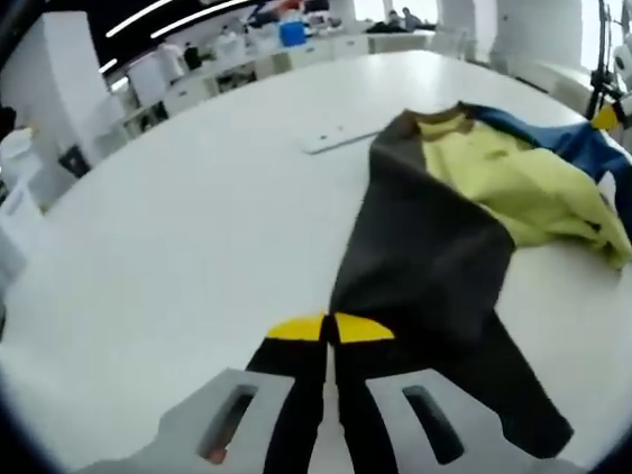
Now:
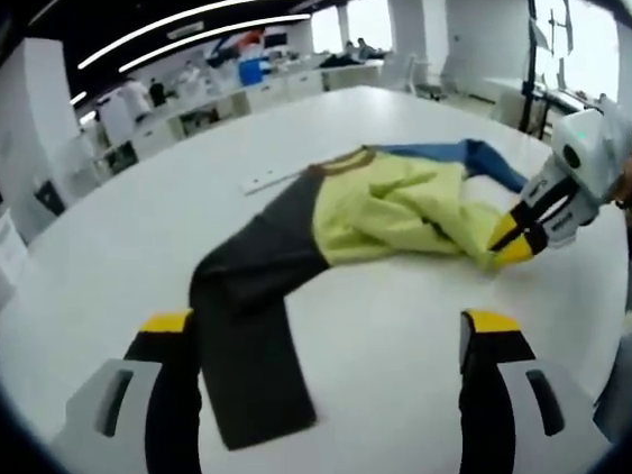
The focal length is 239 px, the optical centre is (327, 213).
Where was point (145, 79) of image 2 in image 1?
[179, 43]
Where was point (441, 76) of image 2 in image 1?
[491, 54]
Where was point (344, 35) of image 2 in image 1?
[387, 4]
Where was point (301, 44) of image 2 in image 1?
[342, 11]
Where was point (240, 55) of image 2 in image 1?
[279, 20]
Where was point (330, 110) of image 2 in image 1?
[396, 69]
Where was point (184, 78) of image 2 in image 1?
[221, 40]
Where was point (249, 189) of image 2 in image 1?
[316, 147]
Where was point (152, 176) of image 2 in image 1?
[182, 133]
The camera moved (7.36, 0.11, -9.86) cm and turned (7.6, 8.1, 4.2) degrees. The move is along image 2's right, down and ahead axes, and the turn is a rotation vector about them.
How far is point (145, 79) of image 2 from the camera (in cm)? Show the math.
In image 1: (179, 43)
Lens distortion: too large to triangulate
Estimated depth ≈ 403.2 cm
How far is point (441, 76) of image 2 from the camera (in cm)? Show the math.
In image 1: (491, 54)
Lens distortion: too large to triangulate
Estimated depth ≈ 275.5 cm
